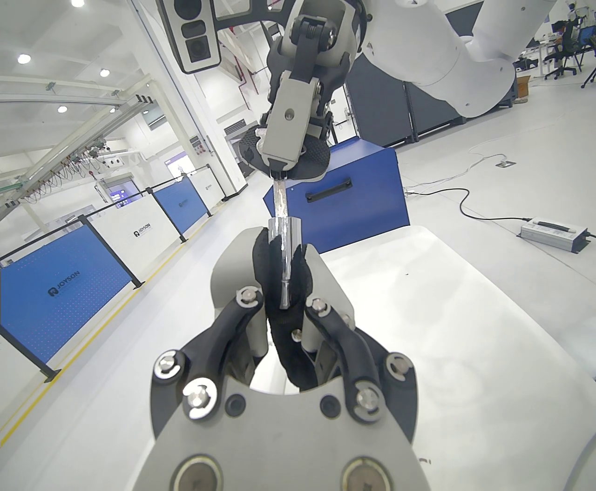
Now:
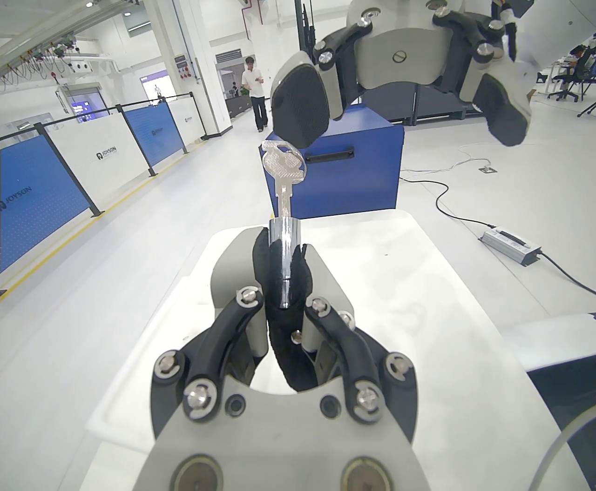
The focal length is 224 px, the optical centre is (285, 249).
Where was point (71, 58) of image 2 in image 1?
[104, 157]
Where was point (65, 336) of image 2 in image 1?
[115, 408]
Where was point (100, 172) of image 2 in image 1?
[138, 247]
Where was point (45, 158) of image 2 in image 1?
[91, 243]
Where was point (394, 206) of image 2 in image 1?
[408, 223]
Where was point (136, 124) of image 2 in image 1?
[164, 200]
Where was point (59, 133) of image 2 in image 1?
[100, 220]
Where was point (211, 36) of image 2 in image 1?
[217, 114]
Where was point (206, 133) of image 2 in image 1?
[225, 195]
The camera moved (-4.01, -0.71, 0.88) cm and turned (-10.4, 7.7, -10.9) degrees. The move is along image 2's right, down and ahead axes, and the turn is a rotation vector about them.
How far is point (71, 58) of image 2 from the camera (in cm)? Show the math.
Same point in image 1: (104, 157)
Lens distortion: too large to triangulate
Estimated depth: about 405.9 cm
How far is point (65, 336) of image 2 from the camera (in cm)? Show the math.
Same point in image 1: (115, 408)
Lens distortion: too large to triangulate
Estimated depth: about 128.8 cm
